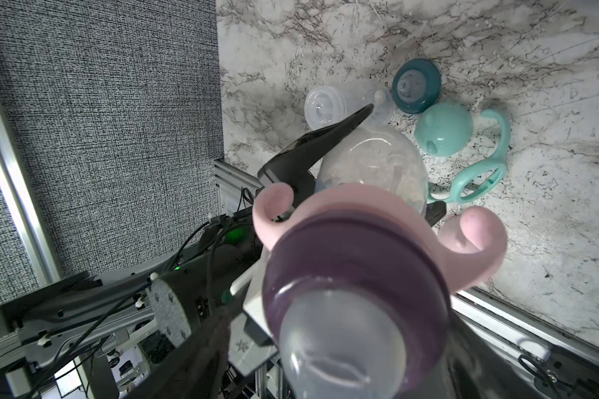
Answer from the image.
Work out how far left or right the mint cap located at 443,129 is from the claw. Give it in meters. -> 0.132 meters to the right, approximately.
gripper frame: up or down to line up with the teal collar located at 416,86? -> You'd move up.
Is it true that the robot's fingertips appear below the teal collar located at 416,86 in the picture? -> Yes.
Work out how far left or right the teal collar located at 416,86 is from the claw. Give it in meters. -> 0.109 meters to the right, approximately.
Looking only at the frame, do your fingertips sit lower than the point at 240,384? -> No.
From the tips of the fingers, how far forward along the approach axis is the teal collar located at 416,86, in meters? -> 0.284 meters ahead.
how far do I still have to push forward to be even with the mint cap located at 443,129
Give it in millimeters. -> It's 232 millimeters.
